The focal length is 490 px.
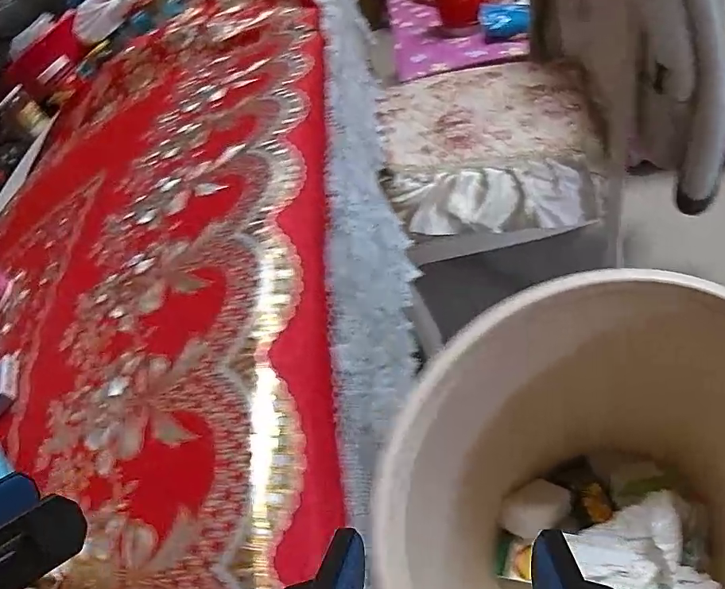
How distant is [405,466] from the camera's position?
234mm

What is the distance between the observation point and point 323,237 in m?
0.320

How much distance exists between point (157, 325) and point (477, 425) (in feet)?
0.713

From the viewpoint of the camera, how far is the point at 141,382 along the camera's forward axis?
27.7 centimetres

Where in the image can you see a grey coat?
(665, 15)

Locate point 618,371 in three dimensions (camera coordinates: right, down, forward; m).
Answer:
(0.171, 0.046, 0.296)

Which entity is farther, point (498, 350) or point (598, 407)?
point (598, 407)

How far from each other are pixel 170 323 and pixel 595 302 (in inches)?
10.10

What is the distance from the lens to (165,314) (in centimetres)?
30.5

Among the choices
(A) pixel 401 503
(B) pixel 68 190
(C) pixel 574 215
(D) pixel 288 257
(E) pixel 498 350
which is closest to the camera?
(A) pixel 401 503

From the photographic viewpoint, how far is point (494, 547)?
14.84 inches

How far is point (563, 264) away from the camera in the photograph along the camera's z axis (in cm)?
108.6

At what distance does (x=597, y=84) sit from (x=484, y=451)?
2.160 feet

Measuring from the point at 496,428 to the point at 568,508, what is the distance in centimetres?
14.8

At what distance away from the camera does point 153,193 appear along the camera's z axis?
0.428 meters

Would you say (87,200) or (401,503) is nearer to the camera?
(401,503)

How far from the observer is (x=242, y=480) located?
207mm

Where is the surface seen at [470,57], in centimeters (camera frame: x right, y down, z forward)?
(21.5, -55.3, 101.0)
